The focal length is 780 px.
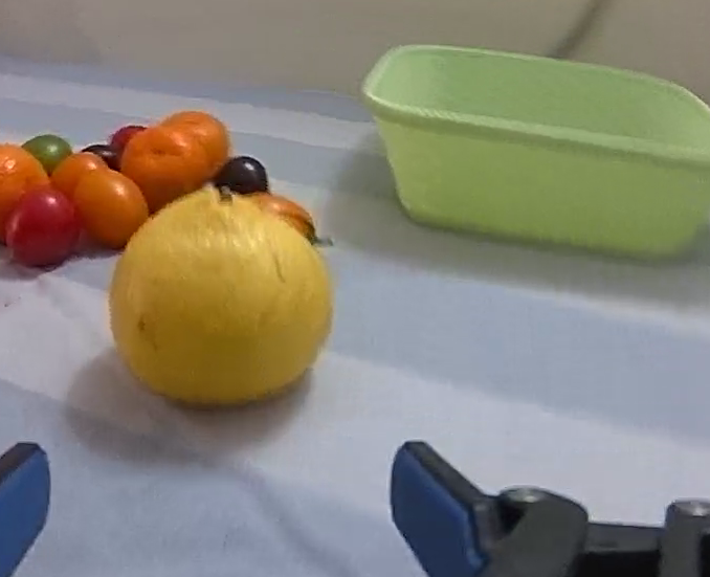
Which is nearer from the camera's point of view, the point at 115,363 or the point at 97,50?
the point at 115,363

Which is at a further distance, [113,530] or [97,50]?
[97,50]

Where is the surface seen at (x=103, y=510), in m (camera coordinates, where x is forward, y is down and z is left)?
(0.188, 0.058, 0.063)

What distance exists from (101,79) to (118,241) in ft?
0.95

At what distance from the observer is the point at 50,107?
464 millimetres

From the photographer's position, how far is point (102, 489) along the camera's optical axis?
0.19m

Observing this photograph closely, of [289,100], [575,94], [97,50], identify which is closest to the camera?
[575,94]

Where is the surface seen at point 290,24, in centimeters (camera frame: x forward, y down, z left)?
(52.5, -18.5, 4.1)

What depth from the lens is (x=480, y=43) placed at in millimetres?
496

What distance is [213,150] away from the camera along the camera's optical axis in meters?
0.34

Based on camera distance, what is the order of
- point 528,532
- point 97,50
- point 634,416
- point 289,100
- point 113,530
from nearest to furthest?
point 528,532 < point 113,530 < point 634,416 < point 289,100 < point 97,50

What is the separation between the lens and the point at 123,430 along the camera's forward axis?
0.21 meters

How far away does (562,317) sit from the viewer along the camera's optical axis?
27.6cm

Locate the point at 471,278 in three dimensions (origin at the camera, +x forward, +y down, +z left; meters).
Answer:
(0.298, -0.004, -0.045)

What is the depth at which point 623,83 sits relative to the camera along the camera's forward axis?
16.47 inches

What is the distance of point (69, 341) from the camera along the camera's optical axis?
248 mm

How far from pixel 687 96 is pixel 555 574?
0.37 metres

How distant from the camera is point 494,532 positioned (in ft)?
0.32

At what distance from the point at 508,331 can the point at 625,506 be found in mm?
84

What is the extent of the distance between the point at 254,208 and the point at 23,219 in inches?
4.56

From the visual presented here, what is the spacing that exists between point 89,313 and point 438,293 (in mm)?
125

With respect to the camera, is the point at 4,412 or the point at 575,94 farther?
the point at 575,94

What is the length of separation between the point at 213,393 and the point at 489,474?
0.259 feet
